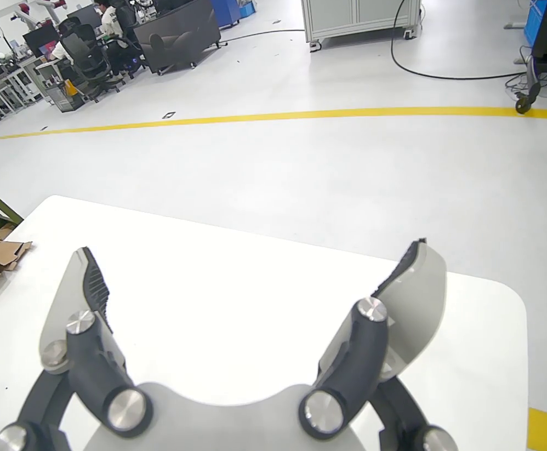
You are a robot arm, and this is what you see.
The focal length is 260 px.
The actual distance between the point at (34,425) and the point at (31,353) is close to 0.468 metres.
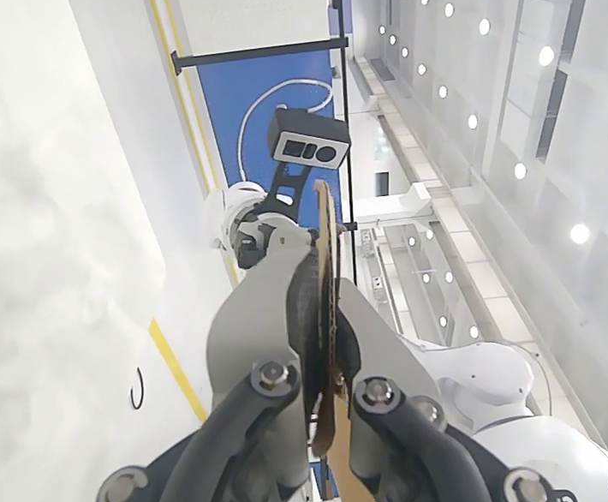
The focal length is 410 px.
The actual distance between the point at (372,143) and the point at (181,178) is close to 5.224 metres.
